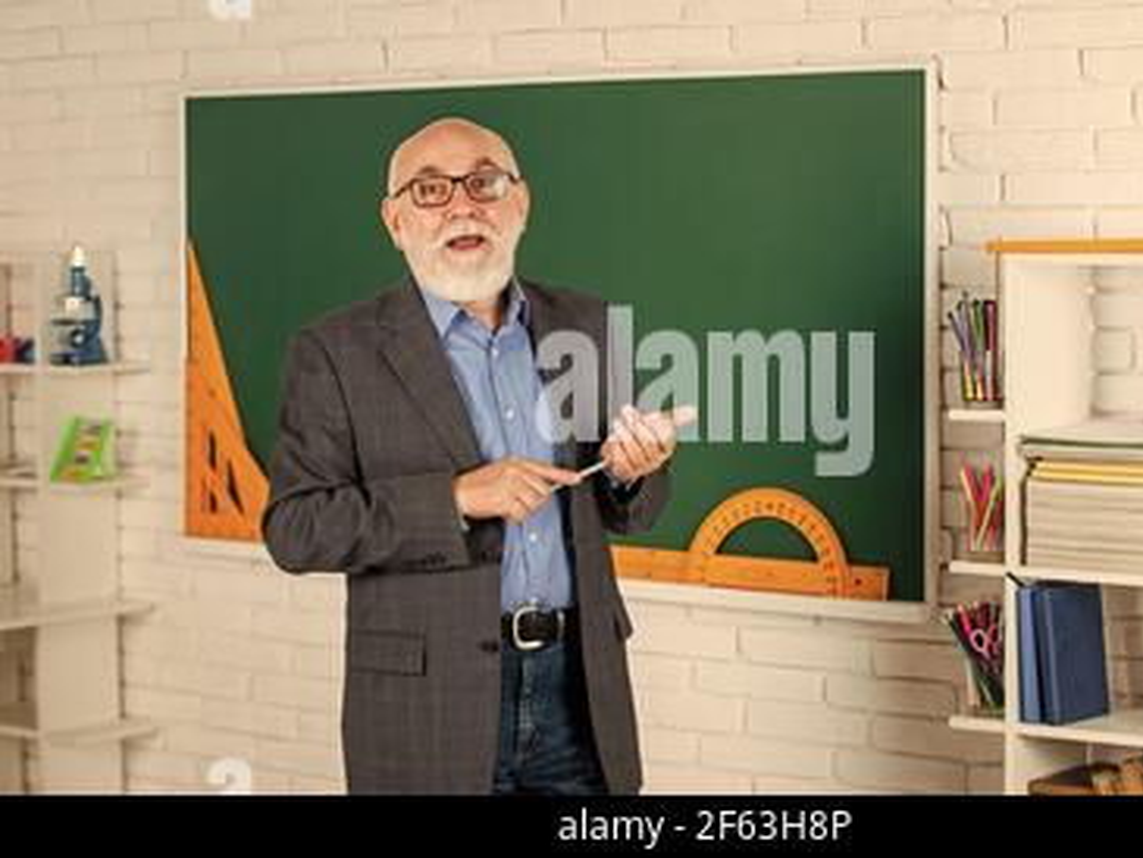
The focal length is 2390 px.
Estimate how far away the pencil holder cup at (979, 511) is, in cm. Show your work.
Endpoints: (983, 465), (983, 561)
Actual size ≈ 16.1 cm
Size in the image = 561 - 465 = 96 px
Depth = focal length * actual size / size in the image = 2390 * 16.1 / 96 = 400.8 cm
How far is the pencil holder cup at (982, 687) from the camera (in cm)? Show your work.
Endpoints: (975, 665), (975, 713)
Actual size ≈ 8.1 cm
Size in the image = 713 - 665 = 48 px
Depth = focal length * actual size / size in the image = 2390 * 8.1 / 48 = 403.3 cm
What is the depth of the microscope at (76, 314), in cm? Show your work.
Endpoints: (74, 245), (87, 366)
Actual size ≈ 26.0 cm
Size in the image = sqrt((87 - 74)^2 + (366 - 245)^2) = 122 px
Depth = focal length * actual size / size in the image = 2390 * 26.0 / 122 = 509.3 cm
